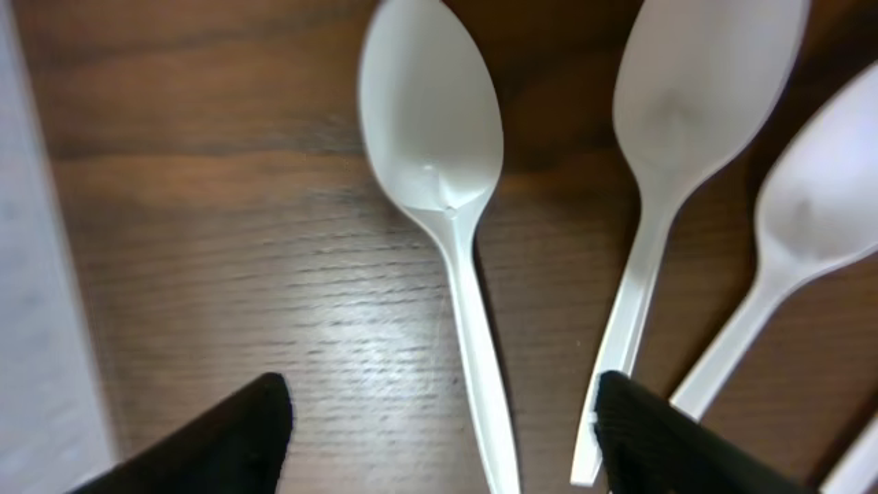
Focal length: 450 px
if the hand moves 9 centimeters straight ahead, does it still fall short of the white plastic spoon near (818, 196)
A. No B. Yes
A
What planar nudge makes the fingers point straight at the white plastic spoon near (818, 196)?
A. right 10 centimeters, up 3 centimeters B. left 10 centimeters, down 3 centimeters C. left 10 centimeters, up 3 centimeters D. right 10 centimeters, down 3 centimeters
A
